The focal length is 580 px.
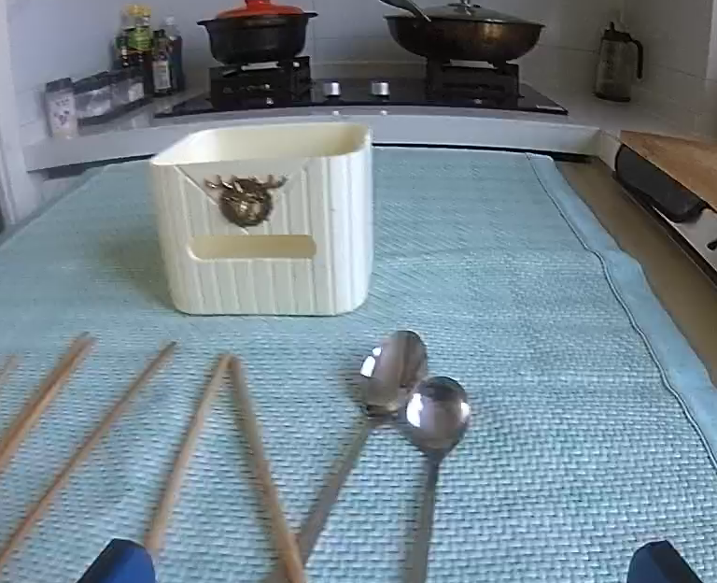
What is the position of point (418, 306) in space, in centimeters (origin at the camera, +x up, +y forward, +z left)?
(-1.2, 44.9, -4.7)

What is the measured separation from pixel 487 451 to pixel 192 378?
0.20 m

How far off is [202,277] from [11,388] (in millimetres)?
172

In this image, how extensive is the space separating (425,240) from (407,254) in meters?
0.05

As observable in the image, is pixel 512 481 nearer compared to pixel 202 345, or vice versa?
pixel 512 481

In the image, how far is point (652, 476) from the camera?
27.6 cm

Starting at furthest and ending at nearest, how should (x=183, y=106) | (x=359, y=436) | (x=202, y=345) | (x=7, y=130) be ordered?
(x=183, y=106) → (x=7, y=130) → (x=202, y=345) → (x=359, y=436)

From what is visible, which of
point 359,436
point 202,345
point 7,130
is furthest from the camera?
point 7,130

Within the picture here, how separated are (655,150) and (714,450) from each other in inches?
18.93

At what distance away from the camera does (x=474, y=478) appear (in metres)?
0.28

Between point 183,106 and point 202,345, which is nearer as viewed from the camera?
point 202,345

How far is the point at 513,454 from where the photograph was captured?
30.0cm

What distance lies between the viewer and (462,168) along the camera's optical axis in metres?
0.81

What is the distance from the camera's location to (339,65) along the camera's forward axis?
4.588ft

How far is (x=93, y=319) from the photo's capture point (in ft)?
1.50

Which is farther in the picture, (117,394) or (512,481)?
(117,394)

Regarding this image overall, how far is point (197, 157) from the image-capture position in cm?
48.5

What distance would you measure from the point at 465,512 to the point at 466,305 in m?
0.21

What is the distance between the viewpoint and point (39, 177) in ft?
3.23

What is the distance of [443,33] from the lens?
984 millimetres

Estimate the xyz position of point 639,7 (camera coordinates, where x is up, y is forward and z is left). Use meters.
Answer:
(0.697, 1.124, -0.643)

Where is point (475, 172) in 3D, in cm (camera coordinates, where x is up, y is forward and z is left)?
(17.3, 80.0, -16.5)

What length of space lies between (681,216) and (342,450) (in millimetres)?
448
